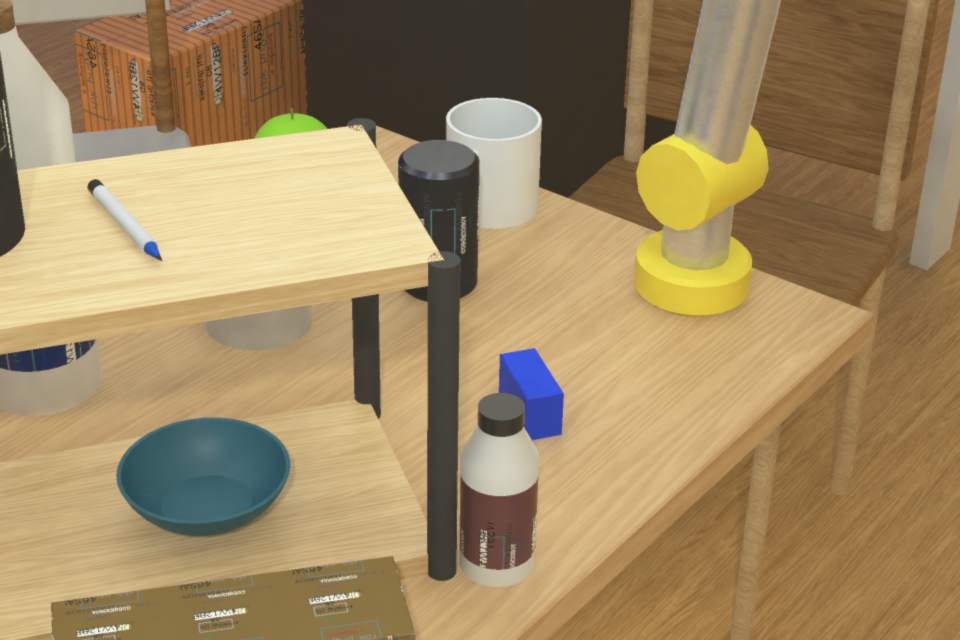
Quick one: depth of the bowl @ (203, 475)? I need it in metres.
1.22

At what distance from the camera does the bottle @ (498, 495) appear? I need it in metres.
1.12

Find the distance between the point at (7, 472) and the camera. I need it in metres.
1.23

Okay, how far behind the point at (254, 191) does the point at (229, 344) sit? I need it in metres.
0.29

Is the mug @ (501, 158) nearer to the camera than the point at (271, 555), or the other way round?
point at (271, 555)

